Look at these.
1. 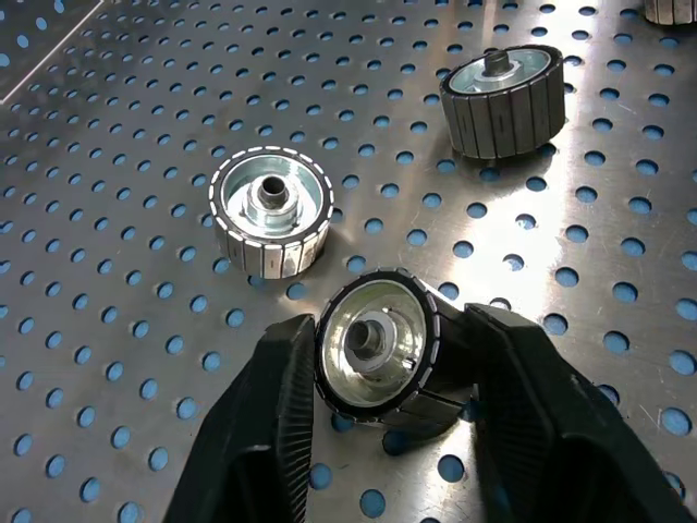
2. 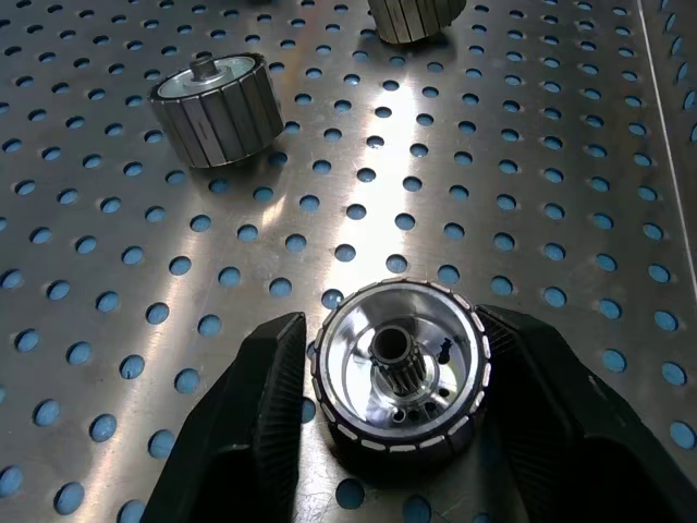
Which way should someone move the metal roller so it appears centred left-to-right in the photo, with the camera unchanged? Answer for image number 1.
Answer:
left
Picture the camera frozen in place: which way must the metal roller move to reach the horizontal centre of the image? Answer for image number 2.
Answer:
right
